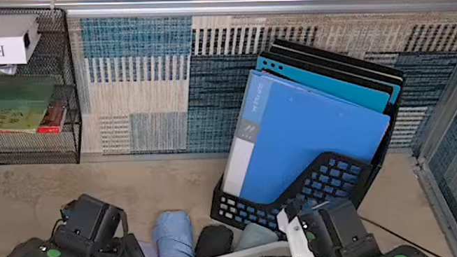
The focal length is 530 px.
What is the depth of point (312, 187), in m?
0.93
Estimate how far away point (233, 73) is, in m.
1.11
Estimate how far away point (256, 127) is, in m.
0.97
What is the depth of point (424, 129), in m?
1.22
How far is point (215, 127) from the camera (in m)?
1.22
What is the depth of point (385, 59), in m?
1.08
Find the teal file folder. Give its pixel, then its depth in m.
(376, 93), 0.893 m
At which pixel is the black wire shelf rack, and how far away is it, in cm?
(26, 113), 103.8 cm
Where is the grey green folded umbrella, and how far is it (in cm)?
(252, 234), 105.1 cm
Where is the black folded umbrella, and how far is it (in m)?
(214, 239), 1.063 m
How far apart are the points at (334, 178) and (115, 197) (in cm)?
47.2
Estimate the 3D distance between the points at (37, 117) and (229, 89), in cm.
40.8
